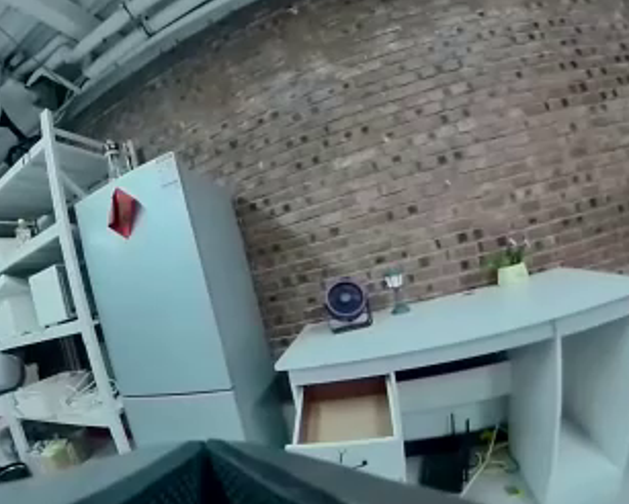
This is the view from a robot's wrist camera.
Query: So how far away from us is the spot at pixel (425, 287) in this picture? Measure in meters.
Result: 1.45 metres
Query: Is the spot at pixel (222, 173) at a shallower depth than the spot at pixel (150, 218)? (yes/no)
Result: no
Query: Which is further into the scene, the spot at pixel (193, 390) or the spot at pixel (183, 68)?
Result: the spot at pixel (183, 68)
